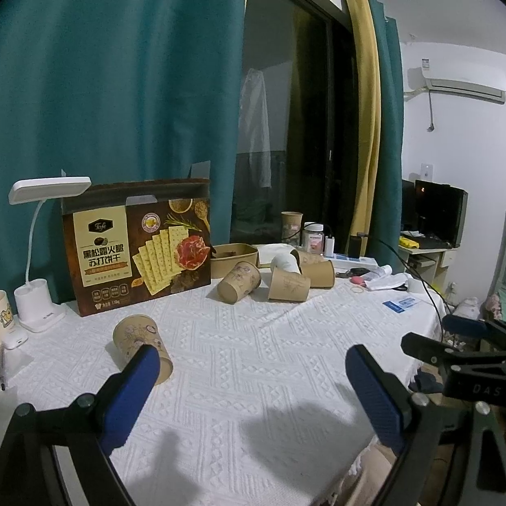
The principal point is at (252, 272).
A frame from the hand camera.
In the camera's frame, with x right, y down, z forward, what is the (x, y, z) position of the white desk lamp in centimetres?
(-43.9, 7.3, 37.1)
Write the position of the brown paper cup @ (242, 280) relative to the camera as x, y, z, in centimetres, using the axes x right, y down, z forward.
(-2.1, 0.5, 52.2)
